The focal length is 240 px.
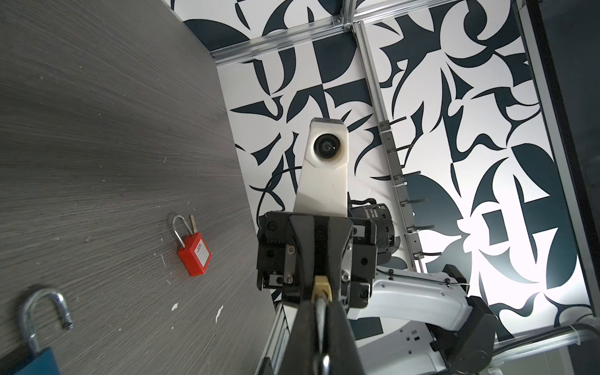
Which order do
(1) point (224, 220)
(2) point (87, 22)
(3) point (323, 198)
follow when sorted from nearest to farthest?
(3) point (323, 198) < (2) point (87, 22) < (1) point (224, 220)

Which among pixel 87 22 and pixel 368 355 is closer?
pixel 87 22

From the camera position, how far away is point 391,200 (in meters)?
0.725

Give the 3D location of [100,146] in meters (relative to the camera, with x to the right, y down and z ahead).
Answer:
(-0.212, -0.042, 0.272)

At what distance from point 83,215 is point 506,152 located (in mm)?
955

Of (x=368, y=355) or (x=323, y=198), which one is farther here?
(x=368, y=355)

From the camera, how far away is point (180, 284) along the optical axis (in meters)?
0.343

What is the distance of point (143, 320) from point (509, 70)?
1.024 meters

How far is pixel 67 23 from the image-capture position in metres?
0.267

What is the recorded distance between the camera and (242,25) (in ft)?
2.175

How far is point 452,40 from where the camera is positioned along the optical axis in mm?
695

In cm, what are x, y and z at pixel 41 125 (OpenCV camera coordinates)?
(-22.0, -5.0, 22.1)

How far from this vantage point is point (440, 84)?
27.58 inches

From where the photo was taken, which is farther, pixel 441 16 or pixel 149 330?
pixel 441 16

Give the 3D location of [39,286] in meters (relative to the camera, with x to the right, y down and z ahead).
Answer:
(-0.192, 0.068, 0.196)

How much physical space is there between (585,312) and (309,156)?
1052mm

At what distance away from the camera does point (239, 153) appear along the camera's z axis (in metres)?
0.769

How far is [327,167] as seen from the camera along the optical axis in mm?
193

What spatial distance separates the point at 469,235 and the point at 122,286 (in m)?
0.828

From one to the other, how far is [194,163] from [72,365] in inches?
12.00

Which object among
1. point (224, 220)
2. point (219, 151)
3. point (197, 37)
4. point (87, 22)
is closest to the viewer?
point (87, 22)

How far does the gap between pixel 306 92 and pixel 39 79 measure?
607 mm

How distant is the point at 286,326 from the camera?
758 millimetres
